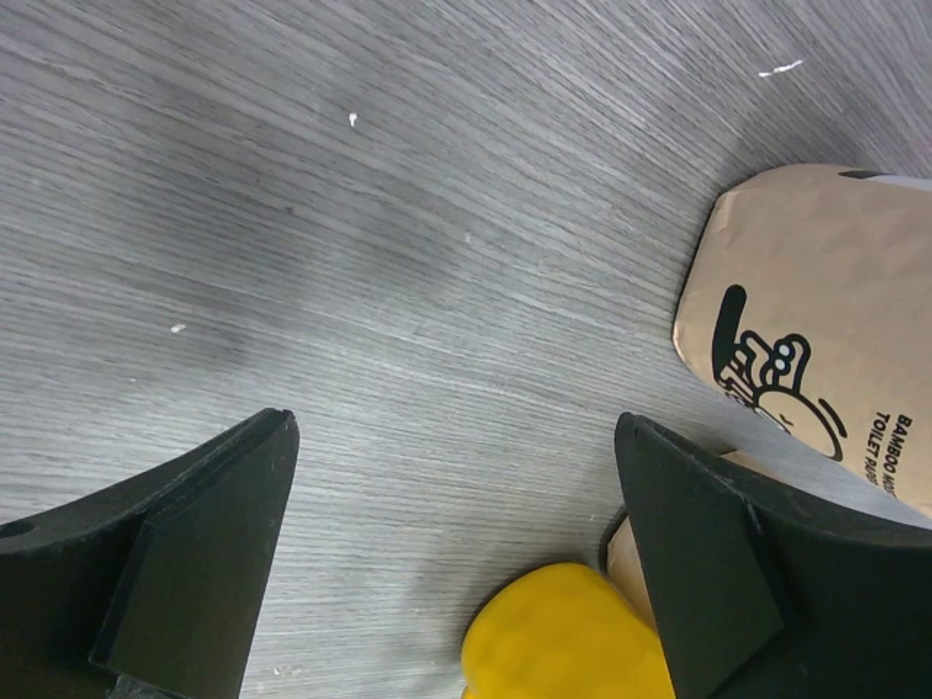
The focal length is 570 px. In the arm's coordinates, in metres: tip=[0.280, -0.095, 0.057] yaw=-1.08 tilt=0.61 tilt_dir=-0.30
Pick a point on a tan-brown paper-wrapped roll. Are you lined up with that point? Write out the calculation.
Tan-brown paper-wrapped roll: pixel (804, 316)
Going straight down, the gripper lands at: (394, 354)
Gap right in the picture: about 0.127 m
Gap up in the picture: about 0.009 m
Picture right, in the arm's axes = (cos(yaw), sin(yaw)) = (cos(-1.08), sin(-1.08)) = (0.471, -0.882)
Picture up, in the arm's axes = (-sin(yaw), cos(yaw)) = (0.882, 0.471)
Move = gap right * picture right + gap up * picture up = 0.127 * (0.471, -0.882) + 0.009 * (0.882, 0.471) = (0.068, -0.108) m
New position = tip + move = (0.280, -0.095) + (0.068, -0.108) = (0.348, -0.203) m
Distance to move = sqrt(0.068^2 + (-0.108)^2) = 0.128 m
Lined up (within 0.02 m)? 0.128 >= 0.02, so no
